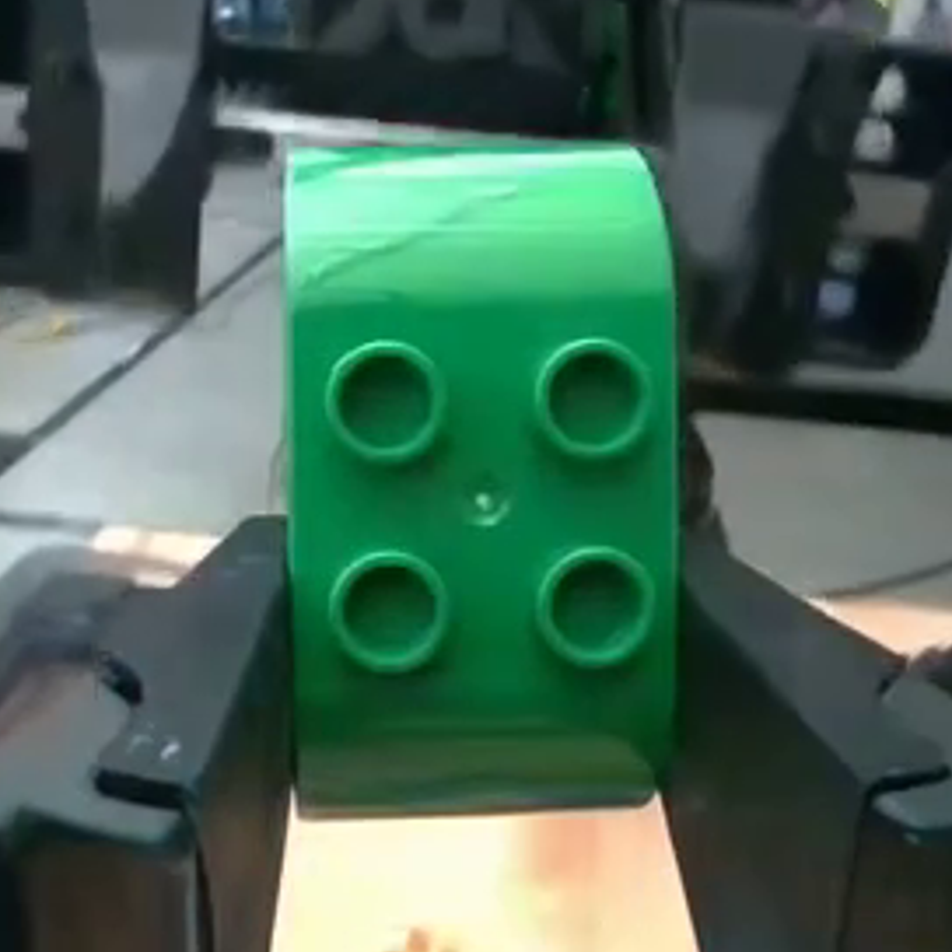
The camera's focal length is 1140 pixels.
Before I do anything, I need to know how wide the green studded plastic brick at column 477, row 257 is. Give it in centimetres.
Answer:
3.0 centimeters
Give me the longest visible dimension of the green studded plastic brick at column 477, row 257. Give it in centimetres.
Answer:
5.5 centimeters
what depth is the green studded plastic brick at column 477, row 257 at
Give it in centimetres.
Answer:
9.1 centimeters
